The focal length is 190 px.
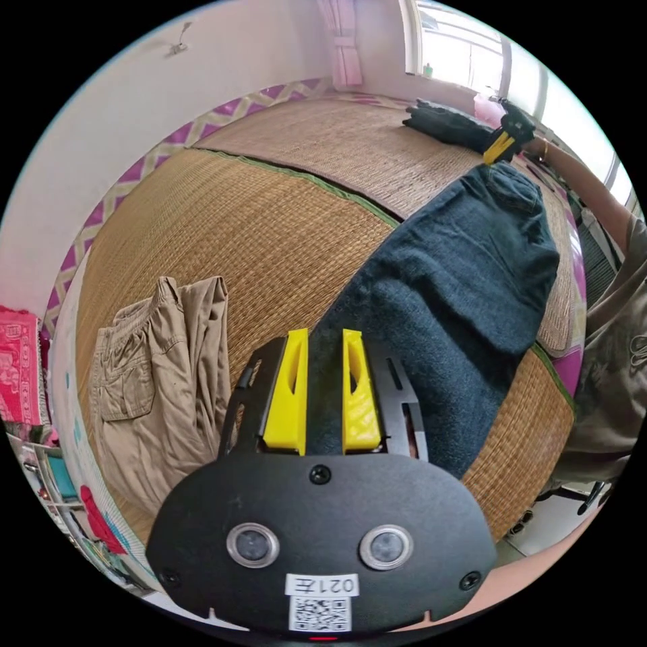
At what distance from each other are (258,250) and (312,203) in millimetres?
163

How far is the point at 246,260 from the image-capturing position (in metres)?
0.33

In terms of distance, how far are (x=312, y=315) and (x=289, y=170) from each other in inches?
18.47

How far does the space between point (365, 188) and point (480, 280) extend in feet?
1.08

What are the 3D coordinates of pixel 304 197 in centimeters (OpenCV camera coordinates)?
(-4.7, -30.4, 37.6)

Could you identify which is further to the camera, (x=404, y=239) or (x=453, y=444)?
(x=404, y=239)

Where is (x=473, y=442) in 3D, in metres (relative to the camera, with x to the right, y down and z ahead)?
(0.218, 0.165, 0.198)

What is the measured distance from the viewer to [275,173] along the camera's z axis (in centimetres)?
43.1

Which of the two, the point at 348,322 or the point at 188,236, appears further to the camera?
the point at 188,236

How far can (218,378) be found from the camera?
0.851 feet

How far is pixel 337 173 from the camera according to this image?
0.41m

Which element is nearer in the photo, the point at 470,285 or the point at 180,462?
the point at 180,462

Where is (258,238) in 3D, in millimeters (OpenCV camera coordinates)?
(-136, -187, 349)

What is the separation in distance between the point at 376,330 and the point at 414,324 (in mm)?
61

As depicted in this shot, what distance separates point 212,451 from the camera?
206 mm

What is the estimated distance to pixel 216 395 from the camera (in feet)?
0.82

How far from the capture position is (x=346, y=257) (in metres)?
0.31

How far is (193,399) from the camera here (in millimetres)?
217

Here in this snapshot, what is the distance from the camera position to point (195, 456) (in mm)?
179

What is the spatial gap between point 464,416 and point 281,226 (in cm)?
46.4

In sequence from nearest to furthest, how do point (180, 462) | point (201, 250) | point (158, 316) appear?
point (180, 462)
point (158, 316)
point (201, 250)

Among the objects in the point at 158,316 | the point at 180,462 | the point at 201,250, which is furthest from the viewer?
the point at 201,250

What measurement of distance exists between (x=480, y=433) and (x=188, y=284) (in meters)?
0.60
